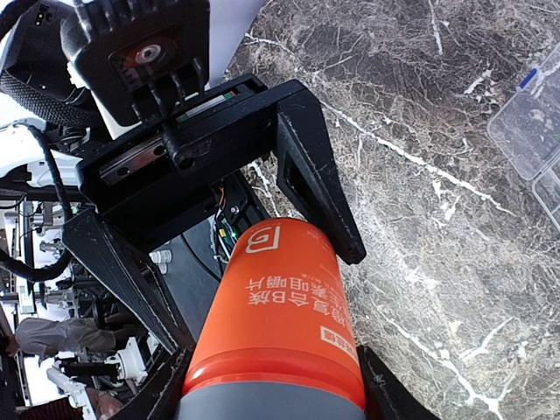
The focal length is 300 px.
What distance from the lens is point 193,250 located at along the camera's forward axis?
626 mm

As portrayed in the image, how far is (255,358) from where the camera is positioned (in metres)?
0.060

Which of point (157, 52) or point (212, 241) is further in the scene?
point (212, 241)

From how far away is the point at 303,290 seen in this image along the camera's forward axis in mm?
85

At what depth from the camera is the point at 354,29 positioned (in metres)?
0.342

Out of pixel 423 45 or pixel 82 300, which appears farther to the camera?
pixel 82 300

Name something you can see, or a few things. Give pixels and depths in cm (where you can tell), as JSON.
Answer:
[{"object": "grey cap", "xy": [271, 404], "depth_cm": 5.0}, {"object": "organiser box", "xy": [529, 122]}]

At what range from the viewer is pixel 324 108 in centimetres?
38.3

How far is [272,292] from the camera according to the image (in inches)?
3.25

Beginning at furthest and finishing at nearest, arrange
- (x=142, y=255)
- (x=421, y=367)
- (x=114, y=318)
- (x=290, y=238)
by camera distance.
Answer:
1. (x=114, y=318)
2. (x=421, y=367)
3. (x=142, y=255)
4. (x=290, y=238)

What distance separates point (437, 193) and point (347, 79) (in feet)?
0.611

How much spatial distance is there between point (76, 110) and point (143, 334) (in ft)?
2.868

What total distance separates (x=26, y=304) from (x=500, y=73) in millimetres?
3924

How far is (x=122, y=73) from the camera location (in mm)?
73

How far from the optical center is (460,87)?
0.821 feet

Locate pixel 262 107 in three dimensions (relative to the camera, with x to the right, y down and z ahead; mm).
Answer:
(-4, -46, 127)

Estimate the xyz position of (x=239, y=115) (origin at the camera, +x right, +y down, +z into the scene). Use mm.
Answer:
(-14, -41, 126)

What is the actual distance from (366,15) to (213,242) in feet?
1.527
